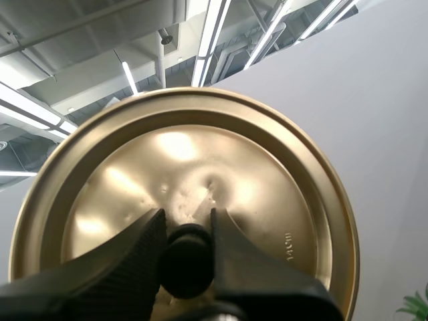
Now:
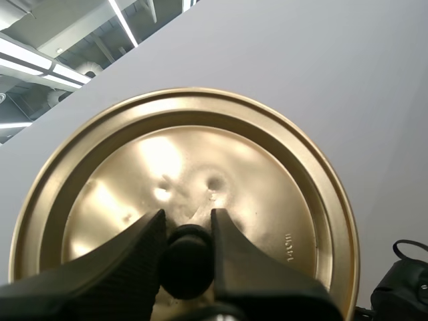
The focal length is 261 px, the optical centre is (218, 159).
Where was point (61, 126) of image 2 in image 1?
hidden
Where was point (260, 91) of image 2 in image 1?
hidden
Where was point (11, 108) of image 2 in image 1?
[8, 156]
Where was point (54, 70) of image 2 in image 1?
[61, 126]
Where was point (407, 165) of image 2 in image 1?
[408, 264]
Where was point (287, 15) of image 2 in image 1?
[288, 106]
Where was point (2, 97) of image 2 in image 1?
[3, 145]
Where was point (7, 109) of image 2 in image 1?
[5, 157]
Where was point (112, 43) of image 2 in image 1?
hidden
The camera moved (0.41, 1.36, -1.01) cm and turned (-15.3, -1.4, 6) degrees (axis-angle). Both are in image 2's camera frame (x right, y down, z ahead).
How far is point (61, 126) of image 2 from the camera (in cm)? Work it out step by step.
Same point in image 1: hidden, so can't triangulate
Depth by eye ≈ 39.8 cm
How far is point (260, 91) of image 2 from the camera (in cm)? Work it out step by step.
Same point in image 1: hidden, so can't triangulate
Depth by eye ≈ 44.3 cm
